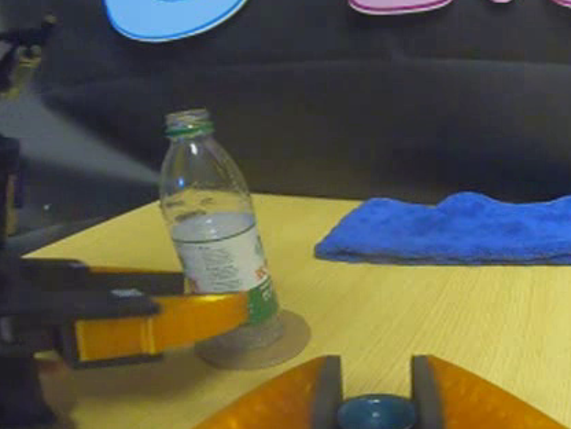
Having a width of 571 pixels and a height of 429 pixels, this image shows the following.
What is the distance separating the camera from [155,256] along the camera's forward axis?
56.0cm

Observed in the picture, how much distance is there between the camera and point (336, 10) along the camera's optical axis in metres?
0.465

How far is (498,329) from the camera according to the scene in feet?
1.051

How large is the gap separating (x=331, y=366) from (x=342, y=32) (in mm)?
458

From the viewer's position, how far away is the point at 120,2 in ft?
1.917

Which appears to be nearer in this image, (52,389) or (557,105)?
(52,389)

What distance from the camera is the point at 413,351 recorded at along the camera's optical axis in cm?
31.9

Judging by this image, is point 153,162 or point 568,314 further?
point 153,162

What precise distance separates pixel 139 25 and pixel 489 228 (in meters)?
0.587

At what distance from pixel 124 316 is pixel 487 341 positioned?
26.8 centimetres

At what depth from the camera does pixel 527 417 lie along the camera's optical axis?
8.7 centimetres

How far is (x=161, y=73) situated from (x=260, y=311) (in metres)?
0.481

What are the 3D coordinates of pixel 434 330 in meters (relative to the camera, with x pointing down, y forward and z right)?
(0.111, 0.339, 0.121)

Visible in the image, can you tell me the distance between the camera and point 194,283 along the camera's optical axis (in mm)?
313

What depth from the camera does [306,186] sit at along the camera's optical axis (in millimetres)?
656

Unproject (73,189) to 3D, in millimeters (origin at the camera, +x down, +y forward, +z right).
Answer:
(-54, 818, -433)

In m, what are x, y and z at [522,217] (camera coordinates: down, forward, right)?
(0.006, 0.464, 0.278)

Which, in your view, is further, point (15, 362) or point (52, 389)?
point (52, 389)

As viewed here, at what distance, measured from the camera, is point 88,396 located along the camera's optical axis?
317 mm

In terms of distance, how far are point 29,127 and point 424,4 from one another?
2.558ft

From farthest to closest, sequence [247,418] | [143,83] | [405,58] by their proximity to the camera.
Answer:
[143,83], [405,58], [247,418]

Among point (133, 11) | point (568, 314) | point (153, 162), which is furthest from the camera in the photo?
point (153, 162)

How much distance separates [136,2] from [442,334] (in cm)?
64.1
